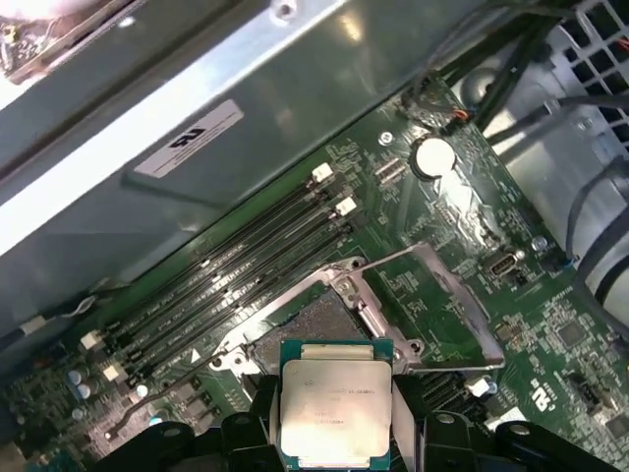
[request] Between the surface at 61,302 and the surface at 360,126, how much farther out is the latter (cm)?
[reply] The additional distance from the camera to the surface at 360,126, beyond the surface at 61,302, is 3.5 cm.
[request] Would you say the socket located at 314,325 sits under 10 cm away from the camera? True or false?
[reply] false
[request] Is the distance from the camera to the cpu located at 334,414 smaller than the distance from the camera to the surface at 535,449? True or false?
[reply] false
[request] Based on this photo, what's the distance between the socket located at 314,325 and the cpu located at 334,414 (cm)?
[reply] The socket located at 314,325 and the cpu located at 334,414 sit about 6.5 cm from each other.
